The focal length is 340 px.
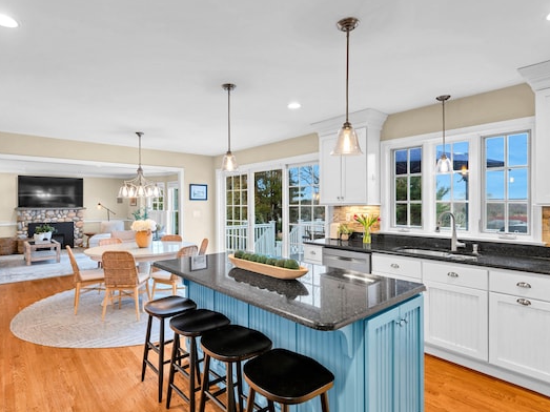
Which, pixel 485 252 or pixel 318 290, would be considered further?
pixel 485 252

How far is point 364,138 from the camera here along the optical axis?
3.85 meters

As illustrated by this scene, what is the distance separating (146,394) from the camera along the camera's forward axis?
2.42m

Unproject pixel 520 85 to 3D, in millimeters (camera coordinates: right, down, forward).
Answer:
(2133, -1053, 3011)

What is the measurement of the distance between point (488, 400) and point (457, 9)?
253 centimetres

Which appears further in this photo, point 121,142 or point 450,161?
point 121,142

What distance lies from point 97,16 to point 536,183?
3317mm

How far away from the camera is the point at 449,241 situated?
3435 mm

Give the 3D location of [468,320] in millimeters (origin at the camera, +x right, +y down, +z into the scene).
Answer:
(1545, 913, 2769)

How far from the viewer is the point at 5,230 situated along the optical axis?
929 cm

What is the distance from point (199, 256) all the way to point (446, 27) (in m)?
2.43

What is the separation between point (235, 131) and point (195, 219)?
2.55 m

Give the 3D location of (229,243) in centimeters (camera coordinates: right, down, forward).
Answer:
(-92, 75, 676)

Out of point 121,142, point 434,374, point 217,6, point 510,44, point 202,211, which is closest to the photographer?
point 217,6

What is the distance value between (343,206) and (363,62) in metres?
2.22

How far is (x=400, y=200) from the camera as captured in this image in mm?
3944

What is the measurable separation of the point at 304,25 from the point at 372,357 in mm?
1833

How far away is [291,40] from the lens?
2.14 meters

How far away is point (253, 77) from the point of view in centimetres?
276

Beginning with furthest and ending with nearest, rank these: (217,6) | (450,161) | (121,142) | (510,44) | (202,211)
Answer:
(202,211), (121,142), (450,161), (510,44), (217,6)

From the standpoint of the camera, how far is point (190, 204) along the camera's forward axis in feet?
21.8

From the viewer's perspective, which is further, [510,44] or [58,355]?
[58,355]

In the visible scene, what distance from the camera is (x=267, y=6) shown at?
1772mm
